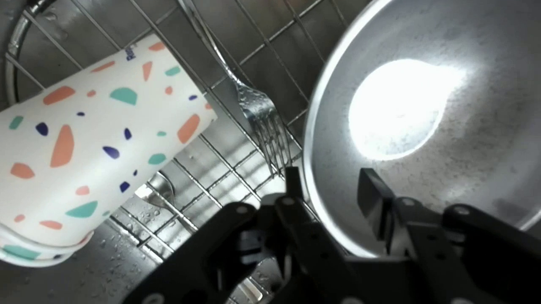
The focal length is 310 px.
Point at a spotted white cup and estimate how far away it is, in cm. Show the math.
Pixel: (110, 135)
Endpoints: (39, 93), (122, 204)
Size in the image = √((122 − 39)² + (204 − 93)²) = 139 px
Physical size ≈ 6.8 cm
Distance from the camera = focal length × physical size ÷ size in the image = 310 × 6.8 ÷ 139 = 15.2 cm
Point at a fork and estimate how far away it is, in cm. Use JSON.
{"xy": [259, 106], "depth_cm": 23.0}
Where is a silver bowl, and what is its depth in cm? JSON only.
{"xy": [474, 144], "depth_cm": 23.6}
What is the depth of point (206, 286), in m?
0.085
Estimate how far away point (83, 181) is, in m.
0.147
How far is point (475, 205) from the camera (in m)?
0.233
